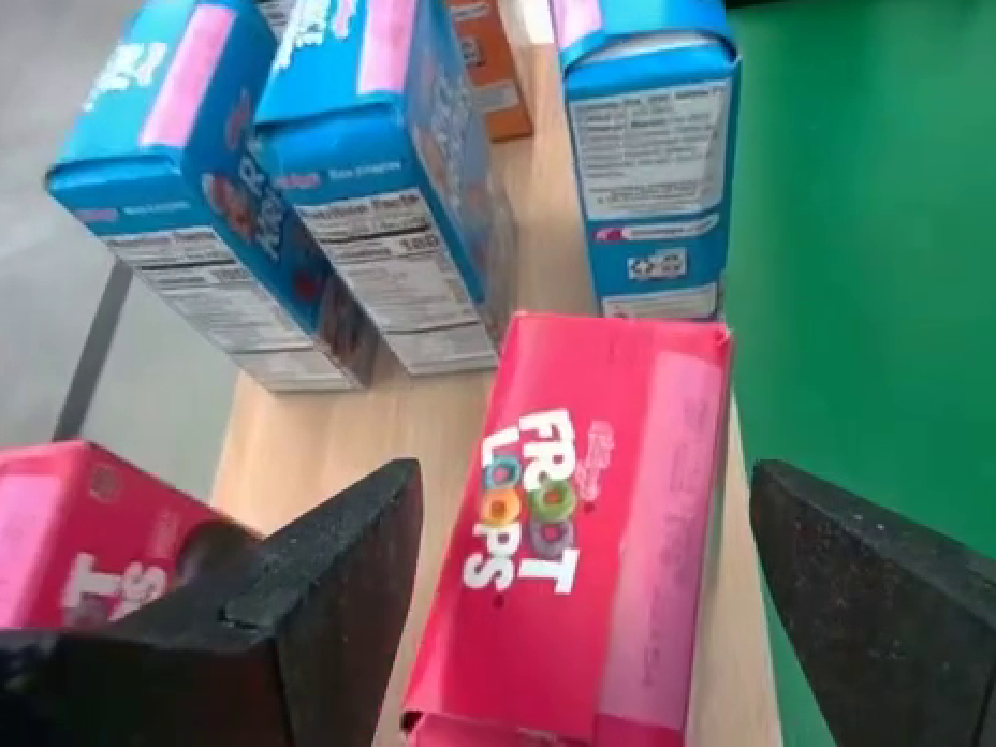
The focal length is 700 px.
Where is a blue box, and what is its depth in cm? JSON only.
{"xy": [640, 26], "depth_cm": 15.1}
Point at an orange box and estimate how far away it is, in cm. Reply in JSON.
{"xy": [503, 110], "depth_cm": 30.6}
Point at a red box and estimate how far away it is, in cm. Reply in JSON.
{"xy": [35, 535], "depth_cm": 12.6}
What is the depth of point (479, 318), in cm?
23.1
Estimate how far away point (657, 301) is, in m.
0.223
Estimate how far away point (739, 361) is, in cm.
40.7
